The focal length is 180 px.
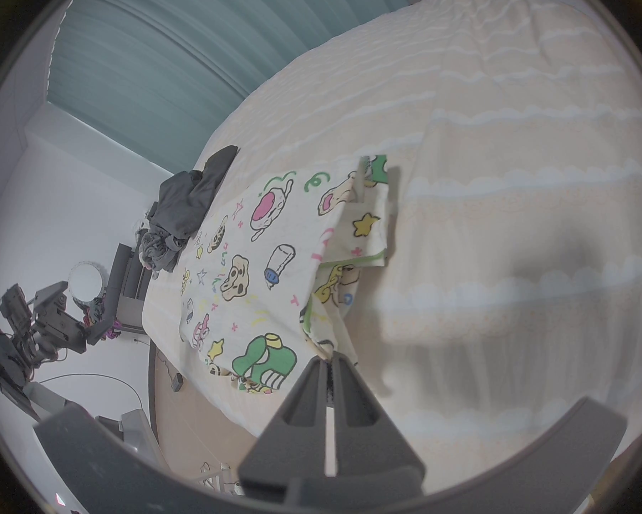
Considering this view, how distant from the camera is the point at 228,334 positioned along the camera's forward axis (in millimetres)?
133

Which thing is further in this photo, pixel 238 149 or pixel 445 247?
pixel 238 149

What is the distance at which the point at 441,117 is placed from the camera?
0.130m

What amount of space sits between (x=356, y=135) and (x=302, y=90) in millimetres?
340

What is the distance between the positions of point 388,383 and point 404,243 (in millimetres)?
94

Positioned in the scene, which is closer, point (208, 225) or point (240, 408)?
point (240, 408)

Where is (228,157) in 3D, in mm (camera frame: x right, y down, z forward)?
(-253, -269, 436)

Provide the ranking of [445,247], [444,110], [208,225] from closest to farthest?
[445,247] → [444,110] → [208,225]

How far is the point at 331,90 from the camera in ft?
0.916

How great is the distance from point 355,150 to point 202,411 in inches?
64.92

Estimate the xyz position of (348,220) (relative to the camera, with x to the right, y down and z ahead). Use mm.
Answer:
(17, -23, 115)

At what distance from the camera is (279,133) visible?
323mm

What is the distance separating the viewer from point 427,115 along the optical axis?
0.146 metres

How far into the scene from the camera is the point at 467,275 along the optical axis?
0.095 m

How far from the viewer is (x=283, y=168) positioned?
10.14 inches

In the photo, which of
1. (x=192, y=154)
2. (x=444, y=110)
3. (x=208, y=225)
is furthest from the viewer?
(x=192, y=154)

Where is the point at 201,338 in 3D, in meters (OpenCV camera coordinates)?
(-0.117, 0.079, 0.152)

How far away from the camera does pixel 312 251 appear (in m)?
0.108

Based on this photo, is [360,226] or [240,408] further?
[240,408]

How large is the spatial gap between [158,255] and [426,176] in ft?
2.053

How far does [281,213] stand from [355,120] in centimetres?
17.5

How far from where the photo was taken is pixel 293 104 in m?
0.356

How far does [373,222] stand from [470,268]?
0.069 m
